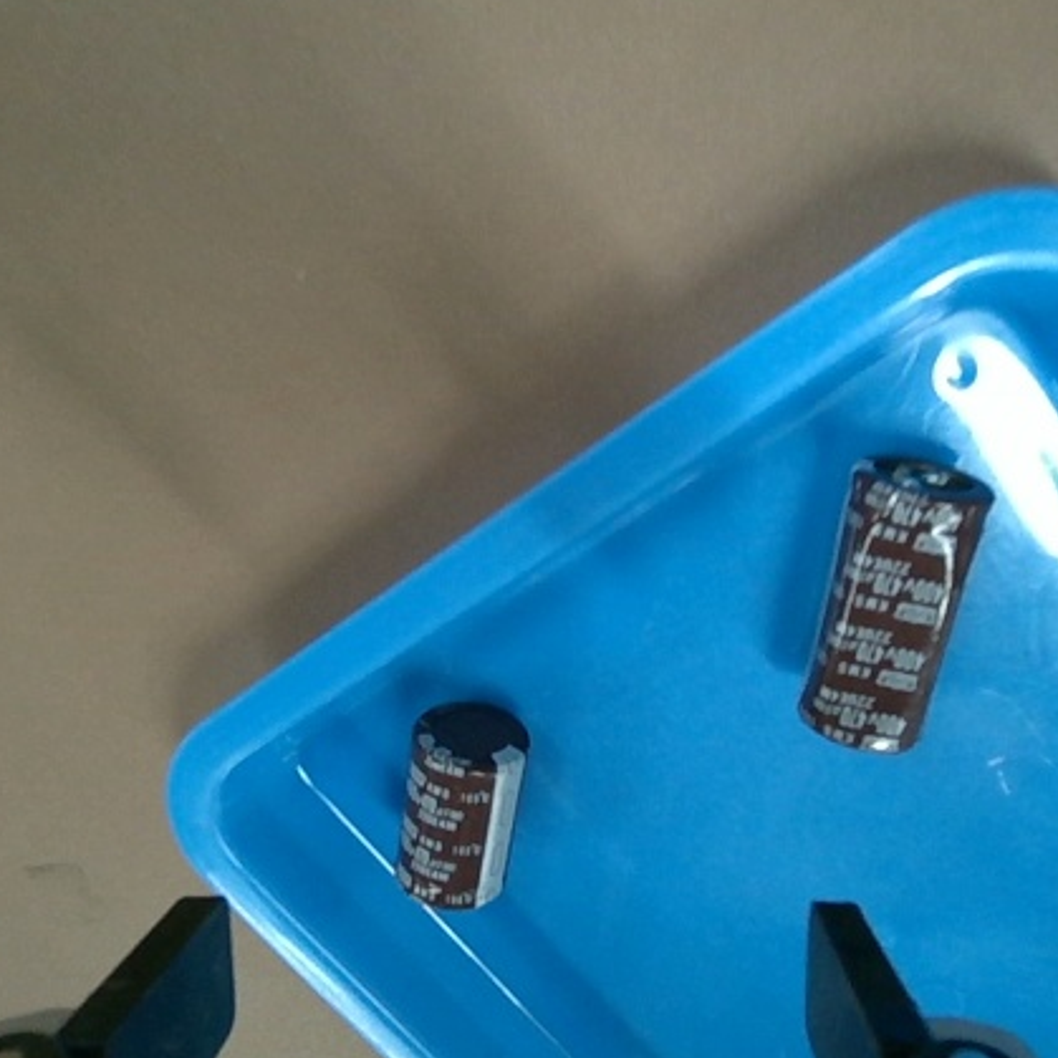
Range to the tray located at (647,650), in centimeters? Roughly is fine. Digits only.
25

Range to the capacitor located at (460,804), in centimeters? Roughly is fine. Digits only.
24

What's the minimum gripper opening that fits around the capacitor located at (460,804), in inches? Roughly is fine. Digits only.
1

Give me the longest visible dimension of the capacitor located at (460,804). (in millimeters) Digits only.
52

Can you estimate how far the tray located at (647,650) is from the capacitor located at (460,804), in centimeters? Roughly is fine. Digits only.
6

